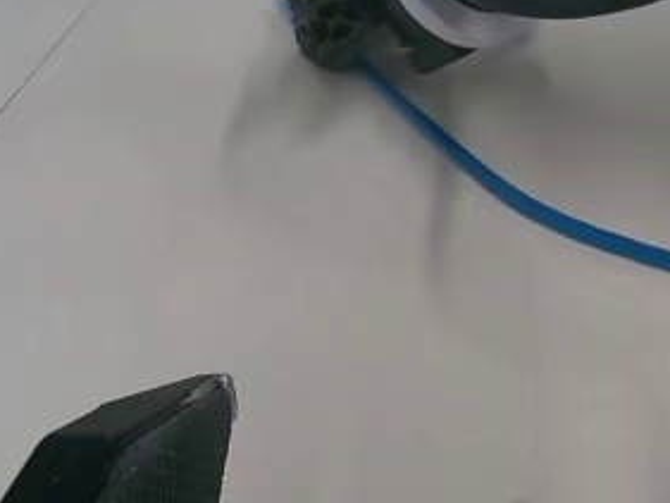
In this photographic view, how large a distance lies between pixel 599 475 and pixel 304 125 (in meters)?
0.198

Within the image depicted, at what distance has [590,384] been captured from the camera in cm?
24.5

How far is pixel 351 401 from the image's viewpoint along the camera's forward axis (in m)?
0.260

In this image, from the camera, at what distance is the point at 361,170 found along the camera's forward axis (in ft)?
1.126

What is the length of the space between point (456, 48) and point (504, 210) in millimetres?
65

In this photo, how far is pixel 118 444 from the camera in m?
0.078

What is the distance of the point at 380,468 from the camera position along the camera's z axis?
0.240 m

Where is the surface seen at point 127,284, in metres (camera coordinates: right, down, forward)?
(-0.068, 0.012, 0.327)

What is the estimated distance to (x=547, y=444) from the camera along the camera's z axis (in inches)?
9.22

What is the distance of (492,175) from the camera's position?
1.053ft

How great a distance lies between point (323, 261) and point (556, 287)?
7.7 cm

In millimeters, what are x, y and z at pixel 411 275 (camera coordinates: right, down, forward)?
(24, 8, 295)

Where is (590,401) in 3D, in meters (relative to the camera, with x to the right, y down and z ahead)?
(0.067, 0.040, 0.241)

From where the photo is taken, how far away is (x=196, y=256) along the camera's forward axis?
328mm

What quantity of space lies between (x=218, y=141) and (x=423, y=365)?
15.4cm

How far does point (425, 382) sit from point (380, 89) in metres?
0.158

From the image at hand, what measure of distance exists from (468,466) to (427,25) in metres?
0.152

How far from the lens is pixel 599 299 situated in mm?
269
